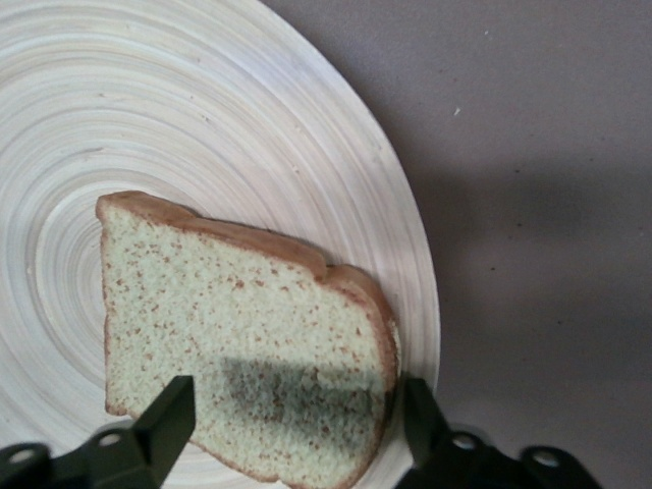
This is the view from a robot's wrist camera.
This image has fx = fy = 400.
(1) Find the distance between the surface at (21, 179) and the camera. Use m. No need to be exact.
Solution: The depth is 0.19 meters.
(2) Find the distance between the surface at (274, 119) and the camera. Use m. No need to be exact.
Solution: The depth is 0.15 meters.
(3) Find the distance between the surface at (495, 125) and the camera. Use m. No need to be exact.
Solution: The depth is 0.16 meters.
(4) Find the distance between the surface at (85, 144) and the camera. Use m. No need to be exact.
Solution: The depth is 0.18 meters.
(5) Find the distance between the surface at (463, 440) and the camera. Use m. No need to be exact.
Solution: The depth is 0.11 meters.
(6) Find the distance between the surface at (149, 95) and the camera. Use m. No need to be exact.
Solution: The depth is 0.16 meters.
